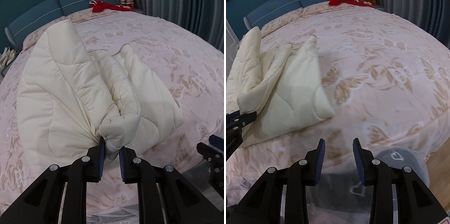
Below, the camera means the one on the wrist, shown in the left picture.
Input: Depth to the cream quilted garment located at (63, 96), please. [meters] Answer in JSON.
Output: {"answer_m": 0.127}
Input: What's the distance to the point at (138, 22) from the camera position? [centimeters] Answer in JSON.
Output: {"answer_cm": 60.4}
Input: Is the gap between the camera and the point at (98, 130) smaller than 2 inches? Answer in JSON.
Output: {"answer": false}
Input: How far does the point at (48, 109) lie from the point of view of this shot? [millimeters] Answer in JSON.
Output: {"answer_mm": 138}
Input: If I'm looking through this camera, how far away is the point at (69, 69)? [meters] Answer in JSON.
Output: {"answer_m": 0.122}
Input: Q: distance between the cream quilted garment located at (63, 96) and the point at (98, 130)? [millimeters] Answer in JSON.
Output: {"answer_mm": 64}
